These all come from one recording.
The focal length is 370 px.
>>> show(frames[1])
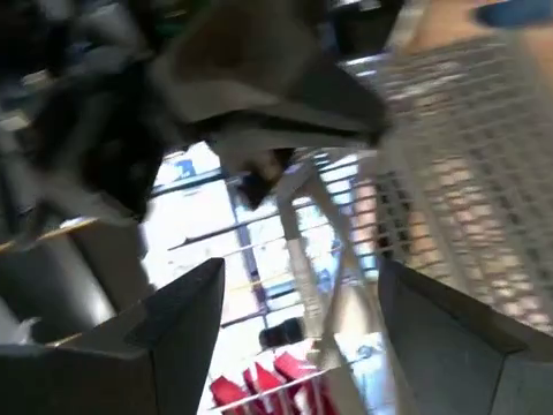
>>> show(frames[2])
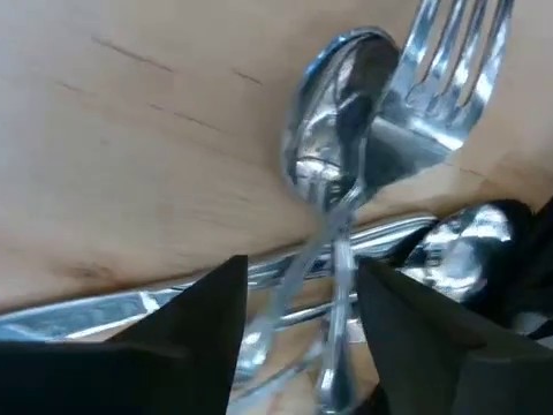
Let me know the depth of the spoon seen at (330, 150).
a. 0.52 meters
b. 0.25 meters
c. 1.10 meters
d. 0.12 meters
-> d
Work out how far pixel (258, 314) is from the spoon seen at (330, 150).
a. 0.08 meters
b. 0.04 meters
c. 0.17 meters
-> a
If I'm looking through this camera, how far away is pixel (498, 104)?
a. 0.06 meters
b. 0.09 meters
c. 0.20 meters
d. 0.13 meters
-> d
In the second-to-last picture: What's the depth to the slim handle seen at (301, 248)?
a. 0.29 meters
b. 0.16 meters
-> a
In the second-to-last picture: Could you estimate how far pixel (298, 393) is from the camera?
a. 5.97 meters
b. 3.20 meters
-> b
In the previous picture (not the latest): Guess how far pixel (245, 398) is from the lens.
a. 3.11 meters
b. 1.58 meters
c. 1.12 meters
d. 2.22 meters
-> a
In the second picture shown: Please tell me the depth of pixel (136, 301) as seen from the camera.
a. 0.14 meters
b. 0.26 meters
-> a
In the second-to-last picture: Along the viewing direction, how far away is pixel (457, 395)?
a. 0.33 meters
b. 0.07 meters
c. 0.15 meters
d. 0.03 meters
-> b
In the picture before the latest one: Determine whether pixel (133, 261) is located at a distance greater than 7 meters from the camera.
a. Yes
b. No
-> b
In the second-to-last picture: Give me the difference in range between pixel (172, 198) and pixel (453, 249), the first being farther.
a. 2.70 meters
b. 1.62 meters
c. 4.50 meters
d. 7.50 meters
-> a
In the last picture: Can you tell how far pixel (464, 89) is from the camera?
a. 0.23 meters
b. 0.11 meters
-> b
